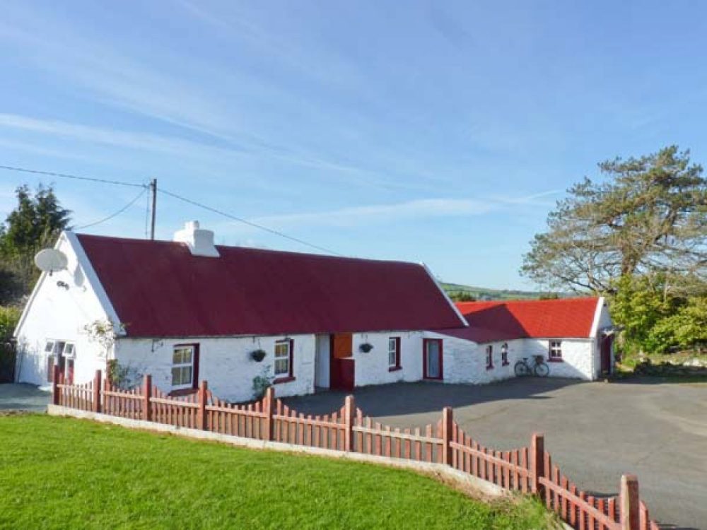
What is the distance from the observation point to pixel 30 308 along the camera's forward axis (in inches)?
804

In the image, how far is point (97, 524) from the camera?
6633 mm

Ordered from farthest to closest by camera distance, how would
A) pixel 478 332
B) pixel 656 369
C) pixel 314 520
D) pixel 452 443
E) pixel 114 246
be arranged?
pixel 656 369 → pixel 478 332 → pixel 114 246 → pixel 452 443 → pixel 314 520

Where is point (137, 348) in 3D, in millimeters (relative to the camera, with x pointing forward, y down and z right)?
(16969, 2485, -6461)

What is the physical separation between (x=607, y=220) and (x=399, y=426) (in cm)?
3238

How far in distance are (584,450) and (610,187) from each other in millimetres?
33769

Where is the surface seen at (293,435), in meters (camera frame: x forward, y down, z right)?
(11.02, 3.32, -1.16)

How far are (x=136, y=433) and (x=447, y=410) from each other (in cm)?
699

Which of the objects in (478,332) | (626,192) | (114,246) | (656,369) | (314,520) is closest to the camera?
(314,520)

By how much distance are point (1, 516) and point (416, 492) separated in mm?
5281

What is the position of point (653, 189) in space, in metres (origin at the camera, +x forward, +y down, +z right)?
(39.84, -5.34, 21.08)

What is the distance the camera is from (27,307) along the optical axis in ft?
67.7

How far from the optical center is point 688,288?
120 ft

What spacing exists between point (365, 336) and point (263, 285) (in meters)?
4.87

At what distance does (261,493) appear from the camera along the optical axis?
25.4ft

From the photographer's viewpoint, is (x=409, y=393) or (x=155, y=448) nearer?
(x=155, y=448)

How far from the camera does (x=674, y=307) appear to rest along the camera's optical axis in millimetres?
37438

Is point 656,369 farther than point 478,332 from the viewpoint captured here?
Yes

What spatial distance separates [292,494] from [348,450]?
9.28 ft

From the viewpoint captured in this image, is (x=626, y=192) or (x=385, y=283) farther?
(x=626, y=192)

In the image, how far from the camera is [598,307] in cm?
3045

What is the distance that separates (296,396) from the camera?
20.8 meters

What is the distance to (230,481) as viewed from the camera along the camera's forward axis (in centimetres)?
820
